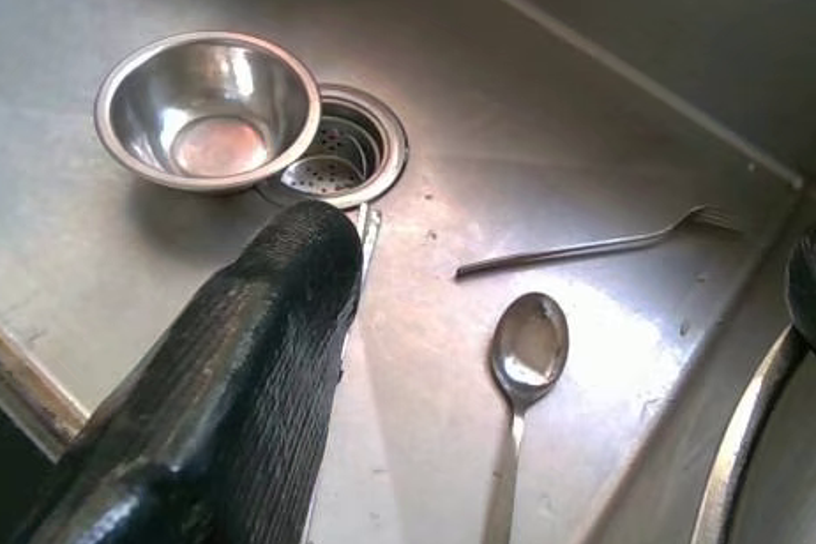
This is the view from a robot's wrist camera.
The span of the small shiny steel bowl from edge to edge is one hundred twenty-one millimetres.
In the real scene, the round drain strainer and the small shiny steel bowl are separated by eighty-two millimetres, point to point.
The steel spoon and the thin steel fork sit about one hundred ten millimetres from each other.
